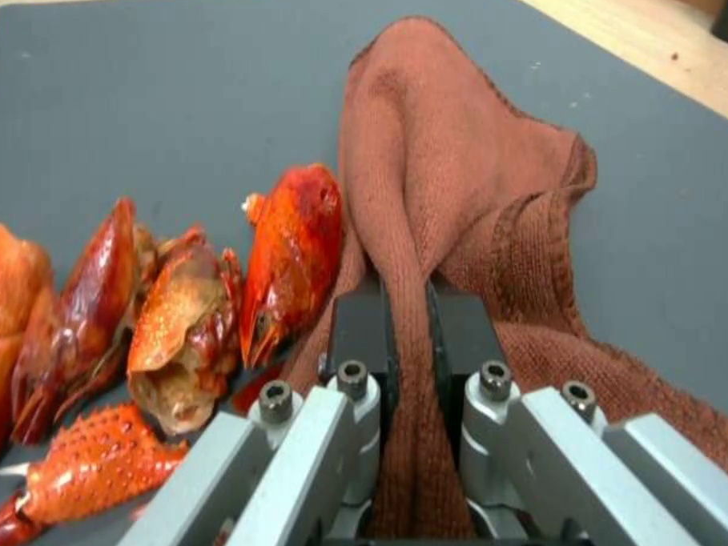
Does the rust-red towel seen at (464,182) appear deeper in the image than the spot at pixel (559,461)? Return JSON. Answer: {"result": true}
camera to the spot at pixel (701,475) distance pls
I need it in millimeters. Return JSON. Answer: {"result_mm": 64}
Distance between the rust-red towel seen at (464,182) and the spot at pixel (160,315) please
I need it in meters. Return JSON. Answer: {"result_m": 0.104}
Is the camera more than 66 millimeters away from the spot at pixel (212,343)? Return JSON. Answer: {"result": true}
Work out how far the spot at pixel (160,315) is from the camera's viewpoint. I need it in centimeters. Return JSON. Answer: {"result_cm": 12.4}
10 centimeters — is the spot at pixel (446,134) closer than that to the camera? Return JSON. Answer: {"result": false}
